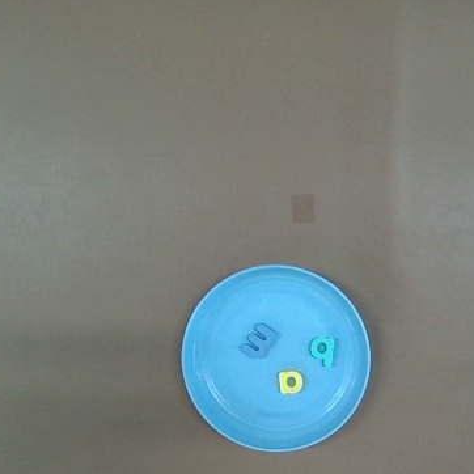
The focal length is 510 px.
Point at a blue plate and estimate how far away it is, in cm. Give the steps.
Pixel: (276, 350)
Edge pixels: (182, 358), (369, 358)
Span in the image = 369 - 182 = 187 px
Actual span ≈ 19.8 cm
Distance from the camera = focal length × actual span / span in the image = 510 × 19.8 / 187 = 54.0 cm
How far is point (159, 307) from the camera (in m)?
0.554
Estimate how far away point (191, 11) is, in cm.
53.1
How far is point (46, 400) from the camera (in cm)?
56.3
